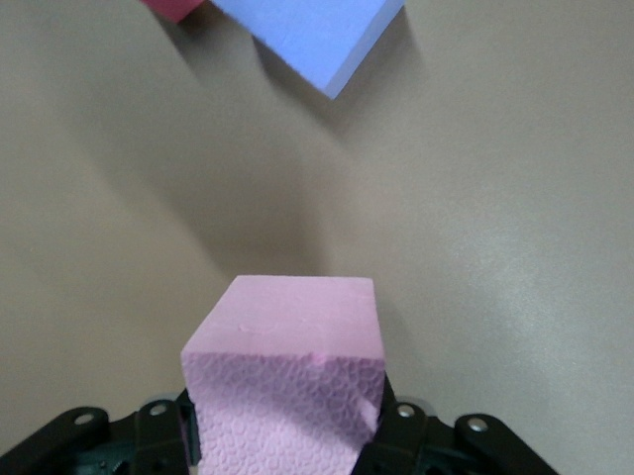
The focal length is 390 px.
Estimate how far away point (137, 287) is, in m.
0.262
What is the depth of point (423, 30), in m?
0.200
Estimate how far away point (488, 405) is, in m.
0.257
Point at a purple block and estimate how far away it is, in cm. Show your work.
Pixel: (284, 361)
Opposite edges: (184, 375), (383, 375)
Apparent span = 383 - 184 = 199 px
Actual span ≈ 6.0 cm
Distance = focal length · actual span / apparent span = 390 · 6.0 / 199 = 11.8 cm
